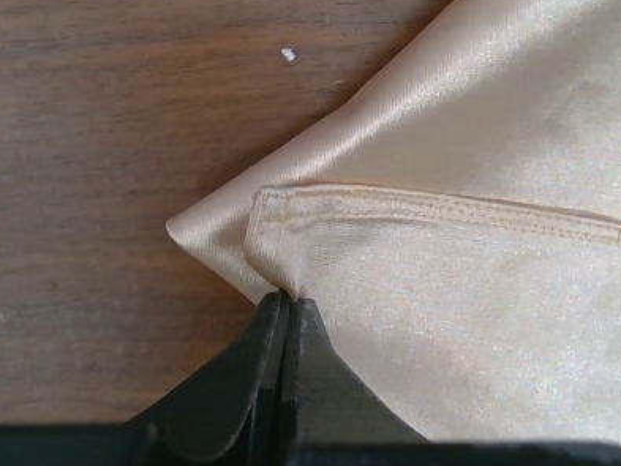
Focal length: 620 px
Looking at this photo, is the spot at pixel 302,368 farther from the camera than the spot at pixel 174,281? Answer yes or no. No
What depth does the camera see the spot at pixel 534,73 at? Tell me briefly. 15.7 cm, roughly.
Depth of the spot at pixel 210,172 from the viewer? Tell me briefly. About 16.6 cm from the camera.
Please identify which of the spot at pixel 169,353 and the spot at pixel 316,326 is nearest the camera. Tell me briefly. Should be the spot at pixel 316,326.
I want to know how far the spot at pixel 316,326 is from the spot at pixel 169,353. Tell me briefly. Approximately 6.9 cm.
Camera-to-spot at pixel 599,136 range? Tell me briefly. 17.2 cm.
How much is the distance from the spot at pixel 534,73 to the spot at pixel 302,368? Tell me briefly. Close to 10.5 cm.
